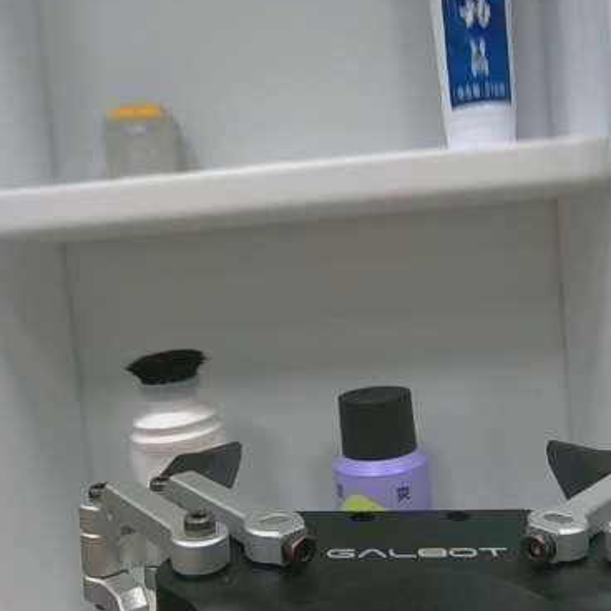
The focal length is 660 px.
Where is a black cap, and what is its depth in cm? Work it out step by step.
Position in the image: (376, 412)
Edges: (340, 426), (413, 420)
Size in the image = sqrt((413 - 340)^2 + (426 - 420)^2) = 73 px
Real size: about 3.3 cm
Depth = focal length * real size / size in the image = 660 * 3.3 / 73 = 29.8 cm
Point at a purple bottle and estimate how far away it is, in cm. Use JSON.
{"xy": [382, 469], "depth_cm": 28.5}
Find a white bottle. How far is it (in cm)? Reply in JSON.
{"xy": [180, 424], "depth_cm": 27.9}
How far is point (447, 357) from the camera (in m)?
0.351
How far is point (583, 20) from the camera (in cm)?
25.6
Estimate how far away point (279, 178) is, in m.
0.252
